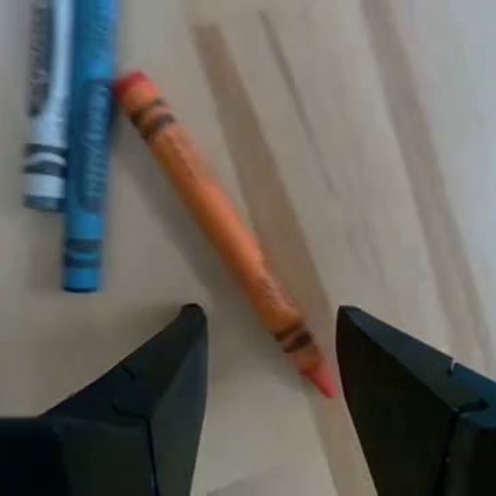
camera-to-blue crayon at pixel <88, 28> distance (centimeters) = 9.4
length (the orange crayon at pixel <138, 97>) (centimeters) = 9.4
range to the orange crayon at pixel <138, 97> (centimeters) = 9.9
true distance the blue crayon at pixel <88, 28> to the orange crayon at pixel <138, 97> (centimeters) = 1.7
